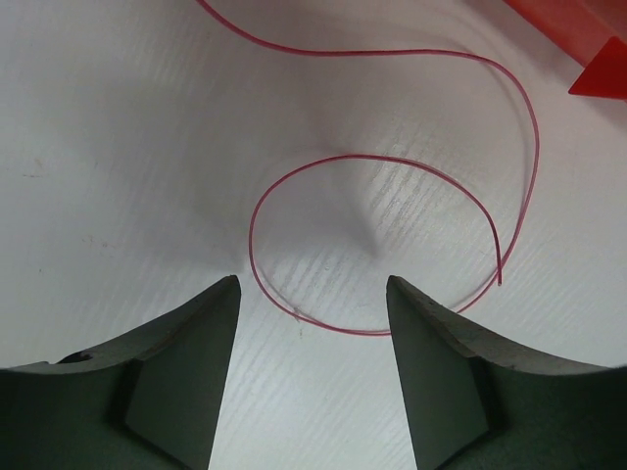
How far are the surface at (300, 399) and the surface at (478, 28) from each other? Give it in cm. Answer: 17.4 cm.
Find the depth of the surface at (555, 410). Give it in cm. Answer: 4.8 cm.
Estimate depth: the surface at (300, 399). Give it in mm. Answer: 189 mm.
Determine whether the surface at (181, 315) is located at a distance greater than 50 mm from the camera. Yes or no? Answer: Yes.
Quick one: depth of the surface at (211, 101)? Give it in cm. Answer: 13.2 cm.
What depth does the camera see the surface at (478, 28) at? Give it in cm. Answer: 12.9 cm.
